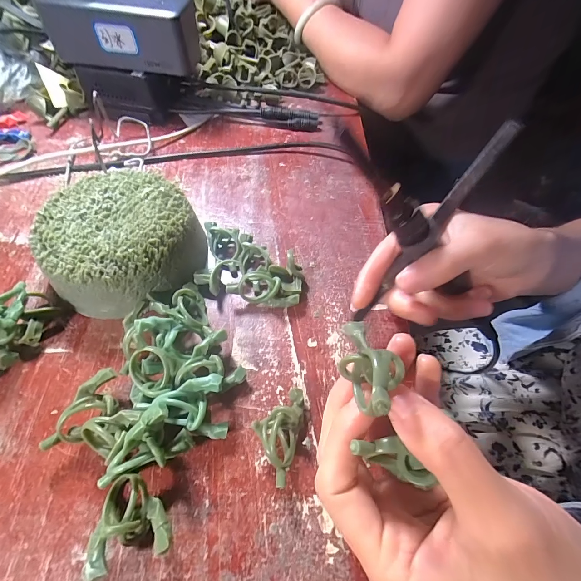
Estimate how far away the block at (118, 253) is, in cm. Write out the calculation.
Endpoints: (46, 277), (189, 201)
True span ≈ 11.7 cm
Span in the image = sqrt((189 - 46)^2 + (277 - 201)^2) = 162 px
Focal length ≈ 310 px
Distance from the camera = focal length * true span / span in the image = 310 * 11.7 / 162 = 22.4 cm
